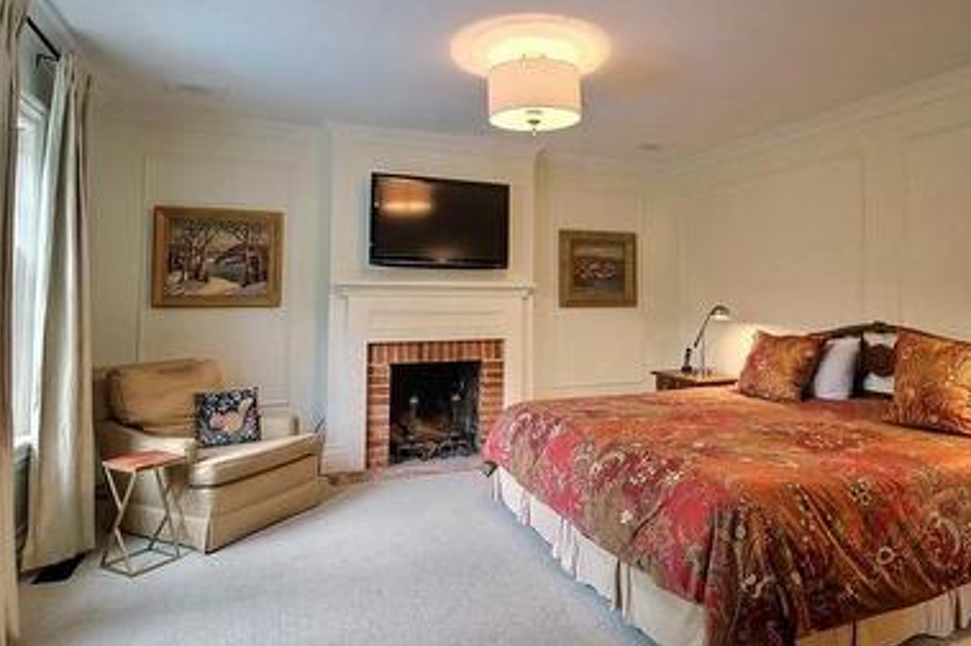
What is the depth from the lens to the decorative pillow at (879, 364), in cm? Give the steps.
Opposite edges: (880, 332), (876, 394)
Physical size parallel to the image plane ≈ 36.7 cm
Size in pixels = √((880 − 876)² + (394 − 332)²) = 62 px
Focal length ≈ 630 px
Distance = focal length × physical size ÷ size in pixels = 630 × 36.7 ÷ 62 = 372.9 cm
